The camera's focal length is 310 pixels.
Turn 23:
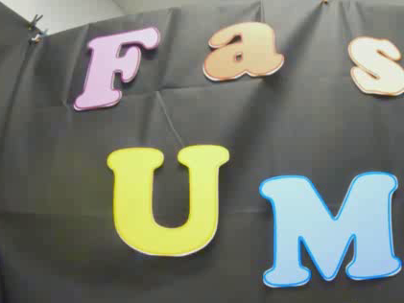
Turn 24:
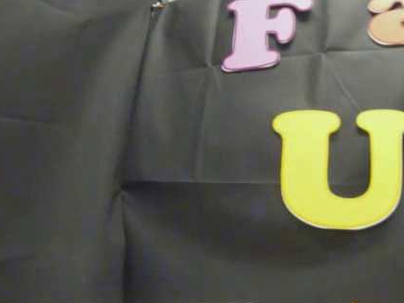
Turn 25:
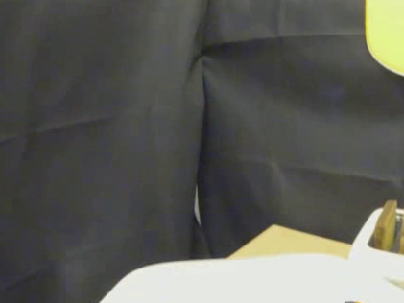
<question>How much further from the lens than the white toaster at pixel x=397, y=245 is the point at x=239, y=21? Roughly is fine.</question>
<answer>19 inches</answer>
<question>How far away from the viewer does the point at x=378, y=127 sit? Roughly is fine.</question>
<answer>25 inches</answer>
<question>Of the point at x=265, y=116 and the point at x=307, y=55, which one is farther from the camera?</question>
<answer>the point at x=265, y=116</answer>
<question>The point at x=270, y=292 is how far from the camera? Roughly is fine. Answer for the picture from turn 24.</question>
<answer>28 inches</answer>
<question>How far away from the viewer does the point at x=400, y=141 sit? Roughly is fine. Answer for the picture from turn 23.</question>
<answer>27 inches</answer>
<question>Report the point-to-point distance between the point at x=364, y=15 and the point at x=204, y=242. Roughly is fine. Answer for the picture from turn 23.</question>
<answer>38 inches</answer>
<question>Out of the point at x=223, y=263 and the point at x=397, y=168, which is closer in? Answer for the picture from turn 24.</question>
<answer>the point at x=397, y=168</answer>
